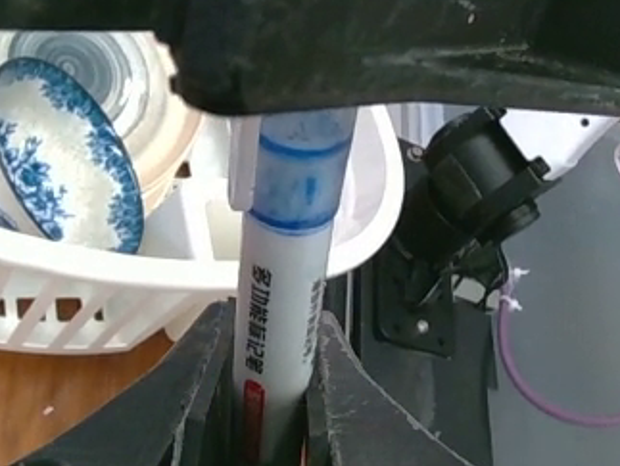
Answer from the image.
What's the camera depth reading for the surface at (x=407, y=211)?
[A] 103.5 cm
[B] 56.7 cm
[B] 56.7 cm

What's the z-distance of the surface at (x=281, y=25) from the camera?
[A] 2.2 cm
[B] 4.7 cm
[B] 4.7 cm

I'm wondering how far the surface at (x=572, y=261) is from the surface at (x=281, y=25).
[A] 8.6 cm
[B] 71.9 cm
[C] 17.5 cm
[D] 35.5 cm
[B] 71.9 cm

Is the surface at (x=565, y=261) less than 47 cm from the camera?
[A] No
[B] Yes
[A] No

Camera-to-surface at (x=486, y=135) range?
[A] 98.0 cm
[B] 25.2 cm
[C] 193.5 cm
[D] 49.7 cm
[D] 49.7 cm

